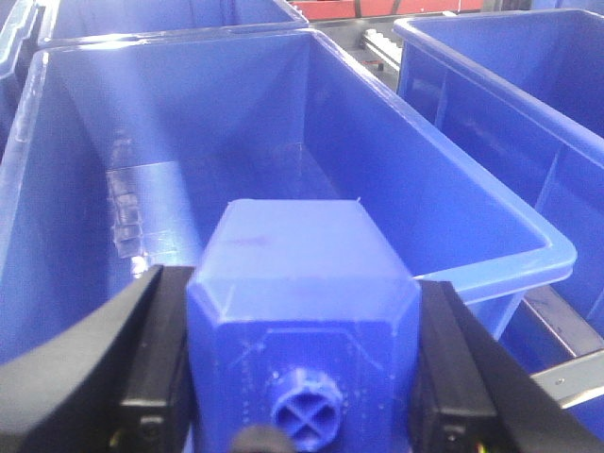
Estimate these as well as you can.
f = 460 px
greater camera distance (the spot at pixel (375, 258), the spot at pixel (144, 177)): The spot at pixel (144, 177).
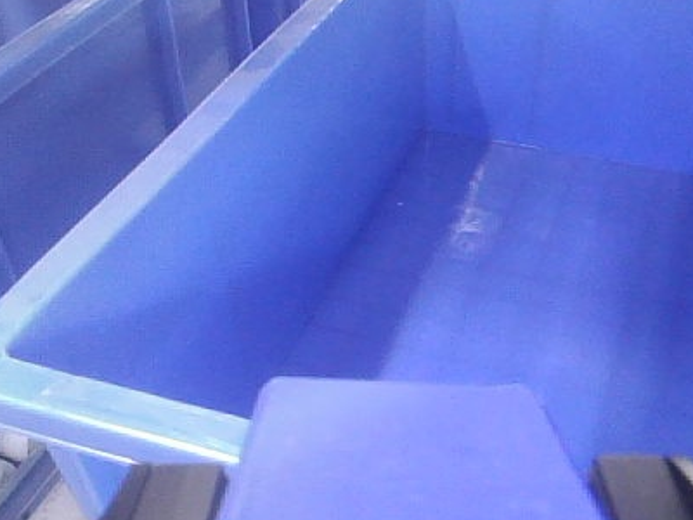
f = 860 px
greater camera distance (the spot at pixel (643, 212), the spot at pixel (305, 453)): The spot at pixel (643, 212).
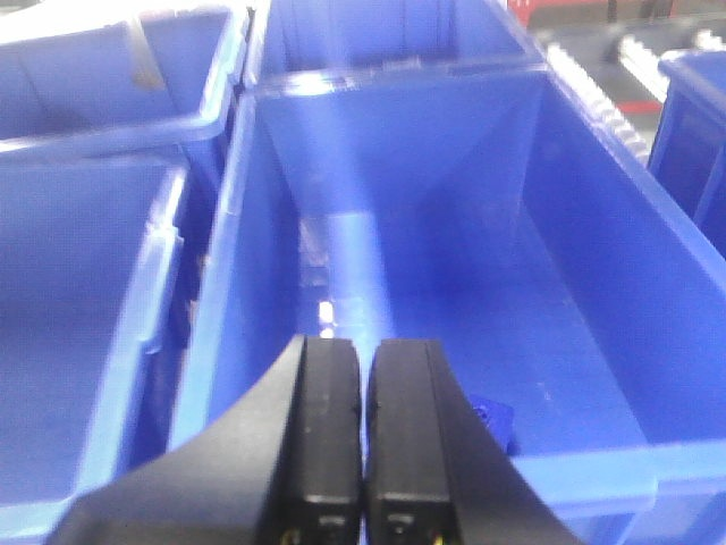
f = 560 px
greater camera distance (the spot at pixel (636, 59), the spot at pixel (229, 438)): The spot at pixel (636, 59).
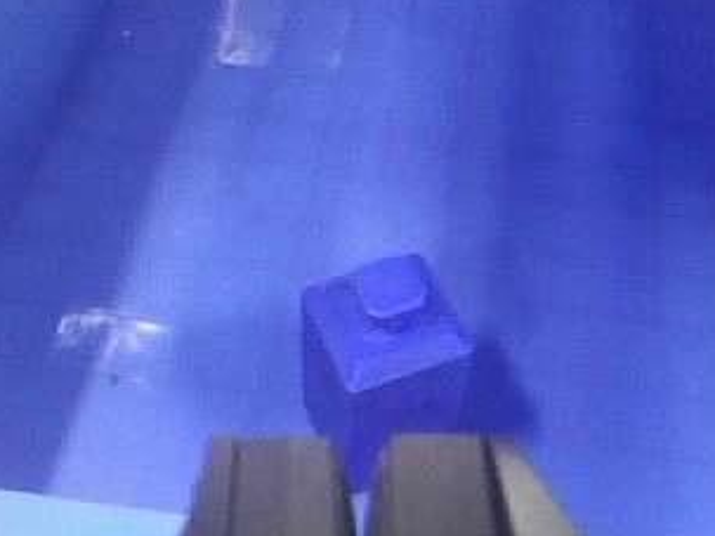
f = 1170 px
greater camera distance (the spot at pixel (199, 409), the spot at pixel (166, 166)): The spot at pixel (166, 166).
